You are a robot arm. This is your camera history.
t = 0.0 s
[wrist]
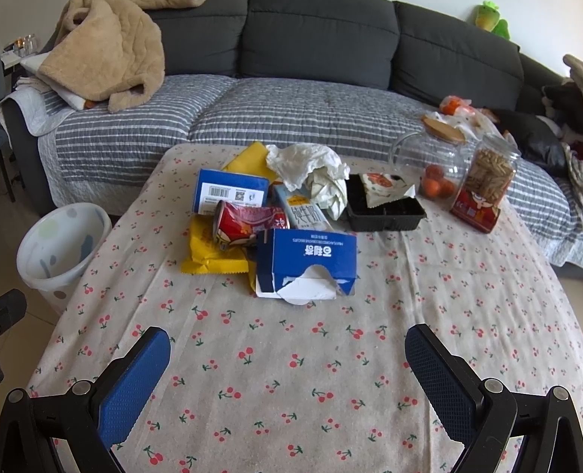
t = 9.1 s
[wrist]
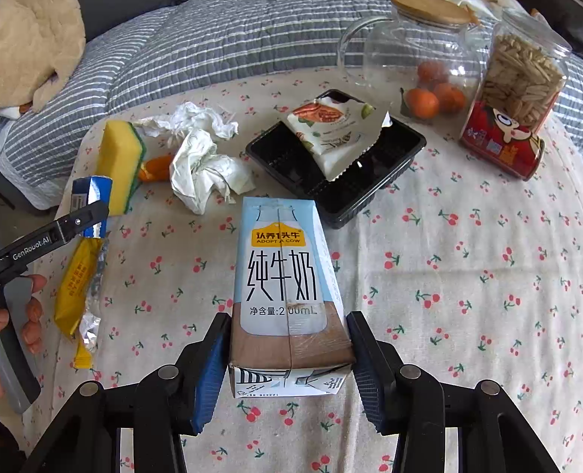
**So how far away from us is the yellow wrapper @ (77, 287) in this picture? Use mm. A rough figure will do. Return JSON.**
{"answer_mm": 218}

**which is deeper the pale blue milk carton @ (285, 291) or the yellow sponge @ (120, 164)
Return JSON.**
{"answer": "yellow sponge"}

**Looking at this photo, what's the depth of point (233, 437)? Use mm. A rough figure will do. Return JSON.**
{"answer_mm": 157}

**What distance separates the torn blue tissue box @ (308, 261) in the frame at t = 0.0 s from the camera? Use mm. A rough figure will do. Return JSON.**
{"answer_mm": 272}

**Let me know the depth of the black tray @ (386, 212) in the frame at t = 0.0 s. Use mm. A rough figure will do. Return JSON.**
{"answer_mm": 366}

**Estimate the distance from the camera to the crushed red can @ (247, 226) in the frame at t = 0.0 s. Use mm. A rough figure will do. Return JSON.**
{"answer_mm": 303}

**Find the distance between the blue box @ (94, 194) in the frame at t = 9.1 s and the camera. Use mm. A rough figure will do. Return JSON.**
{"answer_mm": 198}

